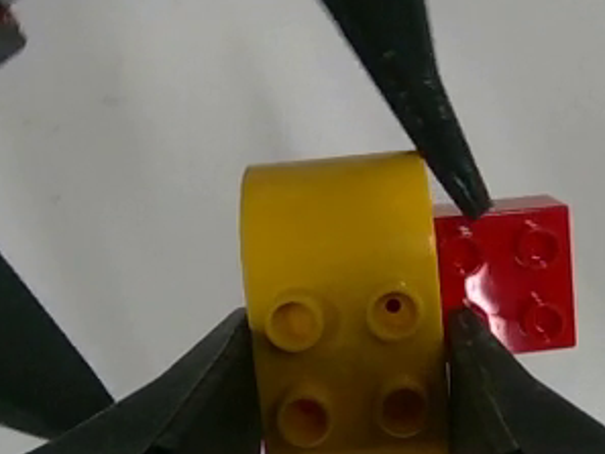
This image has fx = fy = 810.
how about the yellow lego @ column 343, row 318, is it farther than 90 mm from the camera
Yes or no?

Yes

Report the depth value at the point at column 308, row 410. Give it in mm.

134 mm

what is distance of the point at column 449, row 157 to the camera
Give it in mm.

145 mm

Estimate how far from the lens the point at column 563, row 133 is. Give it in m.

0.408 m

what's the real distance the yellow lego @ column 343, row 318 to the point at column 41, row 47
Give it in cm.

41.5 cm

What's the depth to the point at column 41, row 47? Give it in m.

0.495 m

